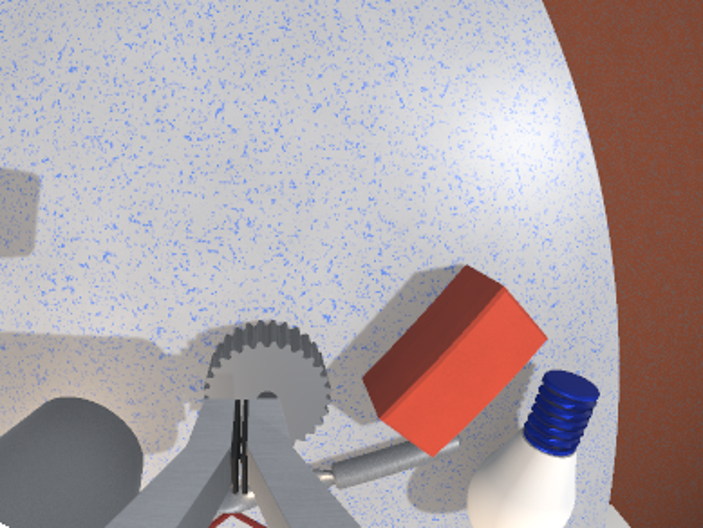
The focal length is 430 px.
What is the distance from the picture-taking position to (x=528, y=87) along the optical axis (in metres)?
0.148

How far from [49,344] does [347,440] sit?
0.125 m

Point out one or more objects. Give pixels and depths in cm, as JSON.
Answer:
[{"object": "cup", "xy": [31, 499], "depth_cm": 7.9}, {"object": "bulb", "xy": [534, 469], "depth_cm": 14.6}, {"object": "gear", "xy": [271, 373], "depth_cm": 13.3}, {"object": "block", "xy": [452, 360], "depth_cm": 13.2}]

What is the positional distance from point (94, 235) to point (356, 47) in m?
0.110

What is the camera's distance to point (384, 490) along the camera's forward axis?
0.178 metres

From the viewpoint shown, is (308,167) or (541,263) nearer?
(308,167)

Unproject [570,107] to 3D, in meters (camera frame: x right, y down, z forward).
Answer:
(0.090, -0.061, 0.153)

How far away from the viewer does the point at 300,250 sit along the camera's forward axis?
0.477 ft

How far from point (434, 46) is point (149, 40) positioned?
9.7 cm

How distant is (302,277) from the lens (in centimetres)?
14.8

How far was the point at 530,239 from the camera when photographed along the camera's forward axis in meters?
0.162

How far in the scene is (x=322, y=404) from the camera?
0.455 ft

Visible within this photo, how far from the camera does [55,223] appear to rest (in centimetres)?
12.6

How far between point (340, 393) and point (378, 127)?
98 mm

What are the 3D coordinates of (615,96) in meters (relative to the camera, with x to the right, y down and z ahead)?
(0.859, -0.520, 1.149)

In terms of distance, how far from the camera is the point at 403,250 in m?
0.152

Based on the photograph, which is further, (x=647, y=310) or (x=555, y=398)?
(x=647, y=310)
